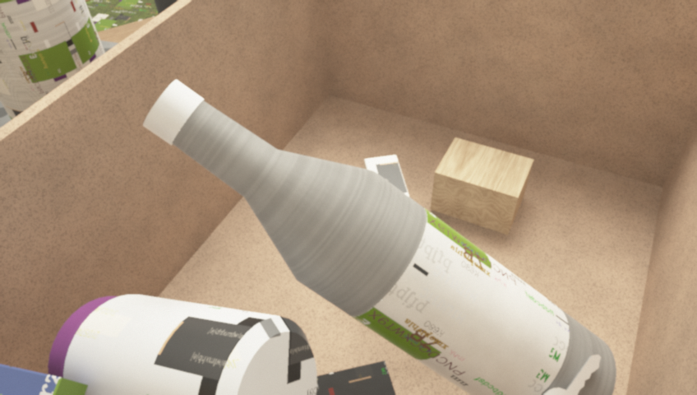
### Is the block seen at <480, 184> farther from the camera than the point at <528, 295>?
Yes

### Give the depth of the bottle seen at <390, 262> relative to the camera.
296 millimeters

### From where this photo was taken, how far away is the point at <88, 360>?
276 millimeters

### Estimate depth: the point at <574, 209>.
562 millimeters

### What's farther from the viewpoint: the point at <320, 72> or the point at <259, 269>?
The point at <320, 72>

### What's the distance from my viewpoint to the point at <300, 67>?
615 millimeters

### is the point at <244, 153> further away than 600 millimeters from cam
No

